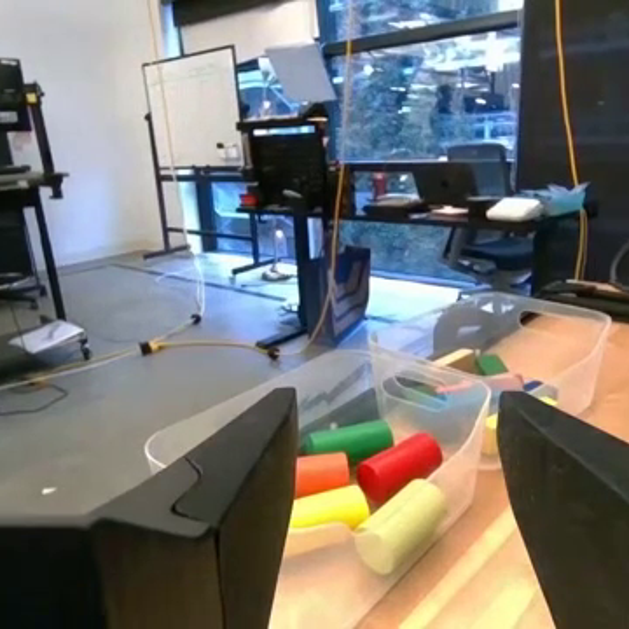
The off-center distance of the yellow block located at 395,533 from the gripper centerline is 25 millimetres to the right.
